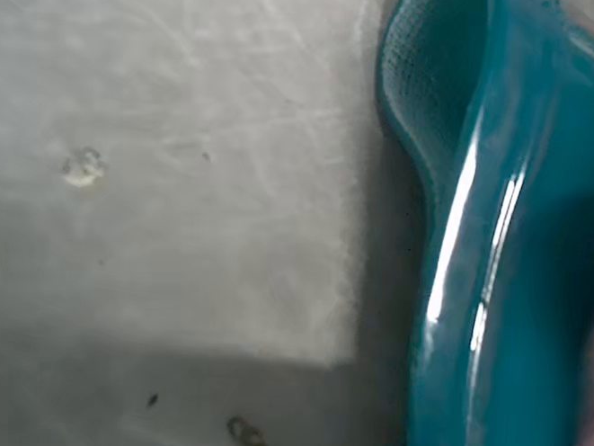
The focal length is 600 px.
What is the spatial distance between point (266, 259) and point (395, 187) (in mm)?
30

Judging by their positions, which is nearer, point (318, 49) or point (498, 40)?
point (498, 40)

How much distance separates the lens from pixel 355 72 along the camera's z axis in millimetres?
118

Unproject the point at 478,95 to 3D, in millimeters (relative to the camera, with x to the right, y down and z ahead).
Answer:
(29, -19, 92)

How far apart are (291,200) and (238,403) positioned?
0.107 ft

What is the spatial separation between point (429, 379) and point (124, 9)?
2.82 inches

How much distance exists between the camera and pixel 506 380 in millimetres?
102

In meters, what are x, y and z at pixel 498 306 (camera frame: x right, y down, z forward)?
(0.034, 0.013, 0.097)

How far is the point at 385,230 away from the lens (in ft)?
0.39

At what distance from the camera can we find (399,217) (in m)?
0.12

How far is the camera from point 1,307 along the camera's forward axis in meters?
0.09

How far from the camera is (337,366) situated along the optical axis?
0.11 metres

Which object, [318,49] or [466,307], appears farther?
[318,49]

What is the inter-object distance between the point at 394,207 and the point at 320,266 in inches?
0.77

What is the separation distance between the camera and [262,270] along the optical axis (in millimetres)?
107

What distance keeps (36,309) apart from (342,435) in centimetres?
5.3

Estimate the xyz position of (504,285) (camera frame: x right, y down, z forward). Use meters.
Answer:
(0.035, 0.010, 0.097)

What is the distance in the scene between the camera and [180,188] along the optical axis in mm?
102

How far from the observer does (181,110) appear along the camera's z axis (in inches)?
4.06
